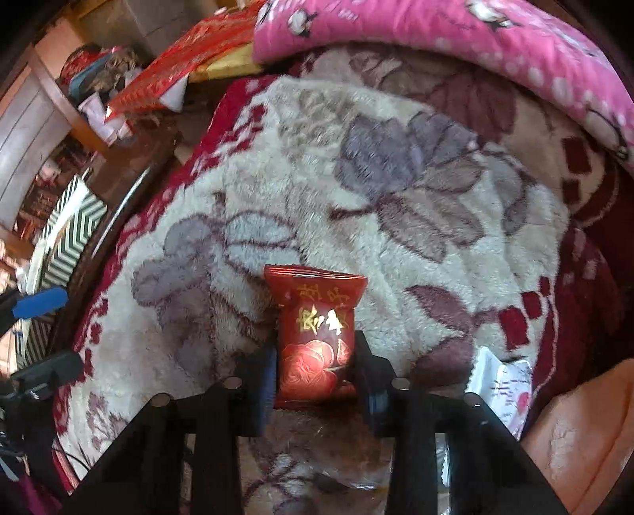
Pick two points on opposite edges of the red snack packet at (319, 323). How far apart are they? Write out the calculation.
Real span ≈ 6.1 cm
Edges: (314, 267), (326, 400)
Span in the image = √((326 − 314)² + (400 − 267)²) = 134 px
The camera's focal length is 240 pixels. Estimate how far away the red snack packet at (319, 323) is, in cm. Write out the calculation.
Depth = focal length × real span ÷ span in the image = 240 × 6.1 ÷ 134 = 10.9 cm
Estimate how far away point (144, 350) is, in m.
0.14
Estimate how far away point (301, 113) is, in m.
0.19
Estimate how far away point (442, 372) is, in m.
0.12
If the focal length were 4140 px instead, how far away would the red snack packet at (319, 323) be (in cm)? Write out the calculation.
Depth = focal length × real span ÷ span in the image = 4140 × 6.1 ÷ 134 = 188.5 cm
